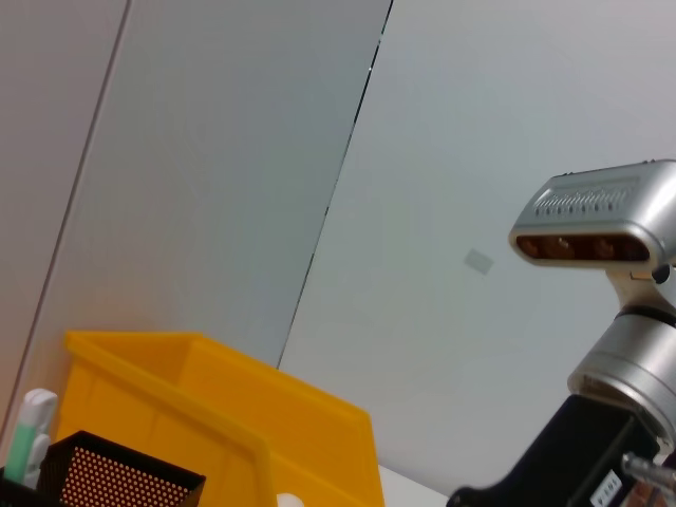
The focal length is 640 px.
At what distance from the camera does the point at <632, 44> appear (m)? ~0.707 m
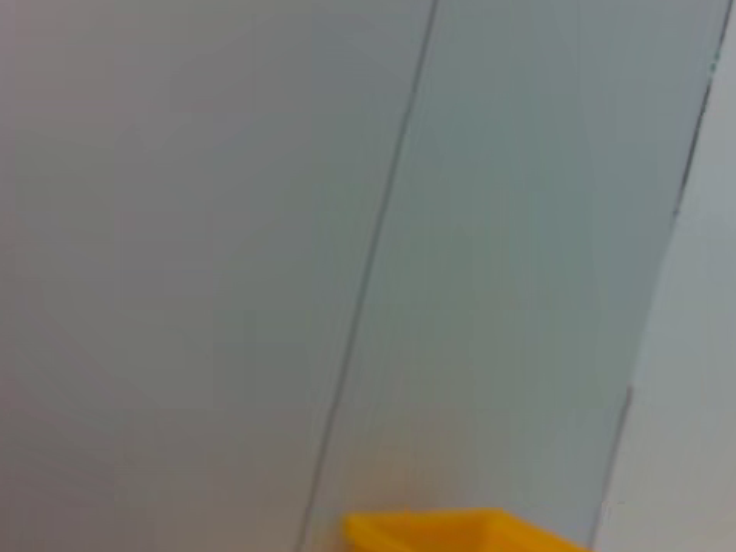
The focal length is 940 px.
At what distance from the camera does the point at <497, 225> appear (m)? ~0.590 m
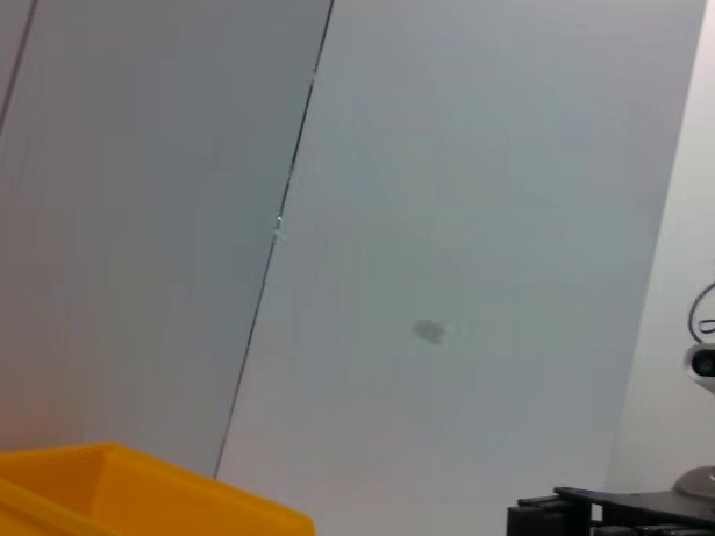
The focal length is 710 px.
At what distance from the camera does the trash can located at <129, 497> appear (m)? ~0.537 m
